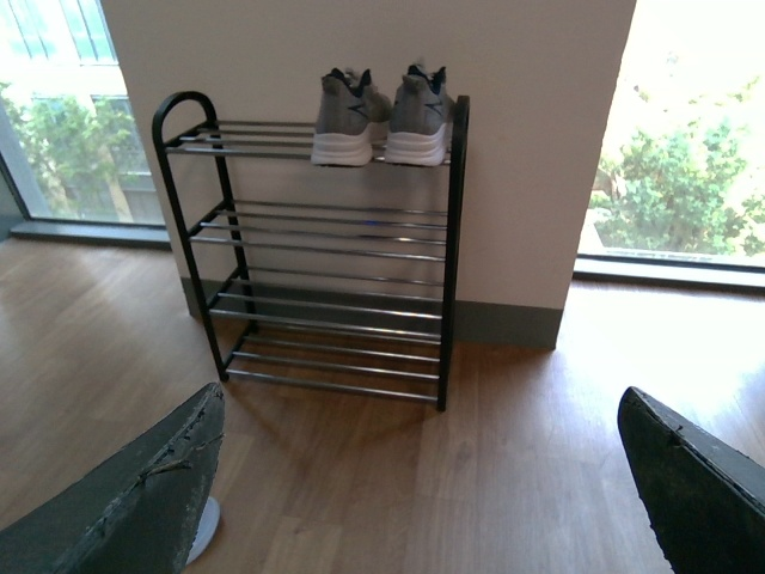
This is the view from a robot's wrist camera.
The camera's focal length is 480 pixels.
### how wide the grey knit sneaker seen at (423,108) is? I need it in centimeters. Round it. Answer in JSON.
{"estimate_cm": 8}

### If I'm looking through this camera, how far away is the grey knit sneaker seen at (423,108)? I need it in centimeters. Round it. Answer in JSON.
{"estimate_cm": 62}

